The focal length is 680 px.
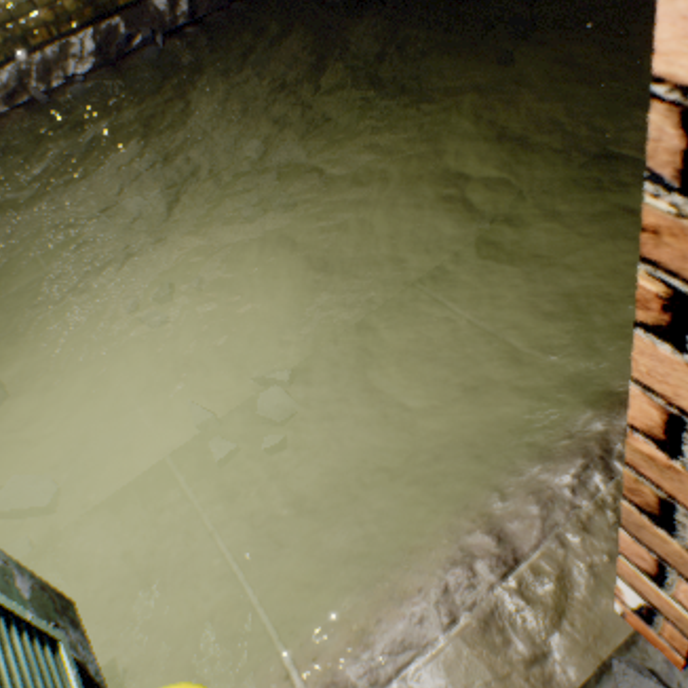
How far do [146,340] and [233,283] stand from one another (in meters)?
0.50

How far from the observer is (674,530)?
1.08m

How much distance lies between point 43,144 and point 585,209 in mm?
3377

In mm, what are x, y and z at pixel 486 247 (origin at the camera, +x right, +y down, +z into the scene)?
(652, -435, 2985)

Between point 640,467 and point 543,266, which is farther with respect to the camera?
point 543,266

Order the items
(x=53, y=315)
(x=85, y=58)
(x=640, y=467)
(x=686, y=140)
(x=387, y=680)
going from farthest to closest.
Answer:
(x=85, y=58) → (x=53, y=315) → (x=387, y=680) → (x=640, y=467) → (x=686, y=140)

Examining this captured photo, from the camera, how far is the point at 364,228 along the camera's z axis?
3516 mm

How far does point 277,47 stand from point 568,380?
3566 millimetres

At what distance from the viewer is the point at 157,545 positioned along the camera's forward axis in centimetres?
240

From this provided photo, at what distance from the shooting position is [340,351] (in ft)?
9.18

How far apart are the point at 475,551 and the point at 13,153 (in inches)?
156

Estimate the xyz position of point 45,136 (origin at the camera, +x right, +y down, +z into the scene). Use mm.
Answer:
(-1877, -1330, 4415)

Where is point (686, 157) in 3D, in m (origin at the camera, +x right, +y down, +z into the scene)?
(0.33, -0.18, 0.62)

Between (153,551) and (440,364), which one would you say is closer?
(153,551)

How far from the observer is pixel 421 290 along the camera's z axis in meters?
2.92

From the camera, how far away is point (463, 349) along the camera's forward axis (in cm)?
258

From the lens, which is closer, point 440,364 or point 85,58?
point 440,364

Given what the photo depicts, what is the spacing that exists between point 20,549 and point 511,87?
11.2 ft

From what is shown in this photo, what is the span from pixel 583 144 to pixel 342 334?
174 centimetres

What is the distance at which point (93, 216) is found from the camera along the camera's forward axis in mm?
3932

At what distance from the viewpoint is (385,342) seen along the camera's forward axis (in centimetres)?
275

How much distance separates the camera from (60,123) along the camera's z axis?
14.6ft

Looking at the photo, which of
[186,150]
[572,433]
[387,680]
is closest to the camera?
[387,680]
